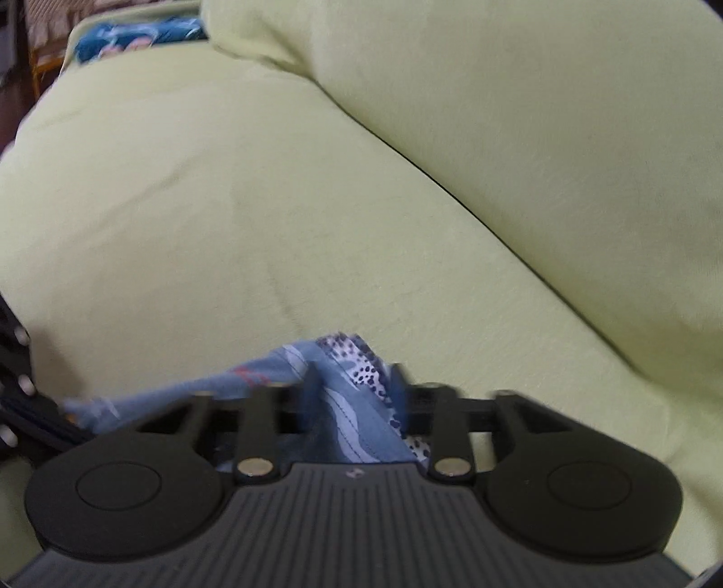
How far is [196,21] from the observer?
2.408ft

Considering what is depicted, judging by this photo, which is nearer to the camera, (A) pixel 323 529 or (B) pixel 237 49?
(A) pixel 323 529

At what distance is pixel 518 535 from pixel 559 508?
0.010 meters

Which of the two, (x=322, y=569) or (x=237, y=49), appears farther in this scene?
(x=237, y=49)

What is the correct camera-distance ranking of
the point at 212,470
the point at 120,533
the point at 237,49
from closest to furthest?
the point at 120,533, the point at 212,470, the point at 237,49

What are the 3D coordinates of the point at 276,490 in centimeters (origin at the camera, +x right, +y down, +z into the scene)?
(-1.4, 3.5, 5.1)

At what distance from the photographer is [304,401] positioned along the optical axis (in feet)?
0.302

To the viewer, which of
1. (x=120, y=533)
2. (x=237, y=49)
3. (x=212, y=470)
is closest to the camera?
(x=120, y=533)

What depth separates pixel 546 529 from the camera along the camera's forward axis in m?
0.037

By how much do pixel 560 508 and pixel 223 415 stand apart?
0.079 meters

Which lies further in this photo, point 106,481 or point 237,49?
point 237,49

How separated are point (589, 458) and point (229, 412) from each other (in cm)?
8.6

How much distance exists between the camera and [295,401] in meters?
0.091

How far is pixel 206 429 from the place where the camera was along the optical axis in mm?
71

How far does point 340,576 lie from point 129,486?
4.0 cm

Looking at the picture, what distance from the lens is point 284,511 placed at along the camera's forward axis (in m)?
0.046

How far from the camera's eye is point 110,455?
1.97 inches

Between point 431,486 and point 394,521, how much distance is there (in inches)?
0.45

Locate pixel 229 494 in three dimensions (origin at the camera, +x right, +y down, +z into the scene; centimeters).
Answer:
(-2.2, 3.5, 4.9)

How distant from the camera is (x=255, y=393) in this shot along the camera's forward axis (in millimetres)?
89

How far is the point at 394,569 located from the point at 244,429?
0.156 ft

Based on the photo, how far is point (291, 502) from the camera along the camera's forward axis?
4.8cm

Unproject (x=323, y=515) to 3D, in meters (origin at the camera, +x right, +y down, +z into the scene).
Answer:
(-0.005, 0.035, 0.046)
